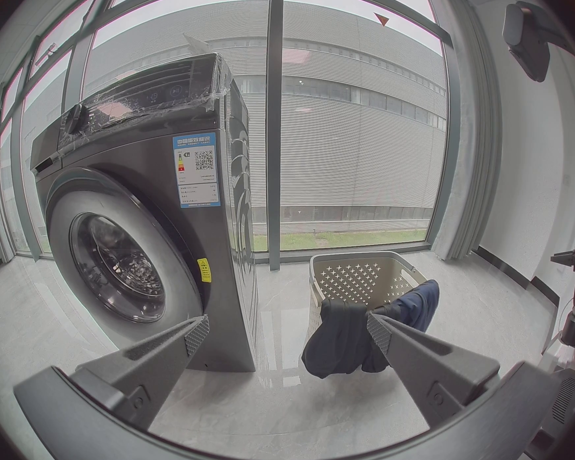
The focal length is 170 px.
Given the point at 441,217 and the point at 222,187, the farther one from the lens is the point at 441,217.
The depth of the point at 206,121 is 199 mm.
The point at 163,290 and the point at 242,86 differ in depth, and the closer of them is the point at 163,290.
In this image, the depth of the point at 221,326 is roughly 361 mm.
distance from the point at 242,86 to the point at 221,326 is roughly 1078 mm
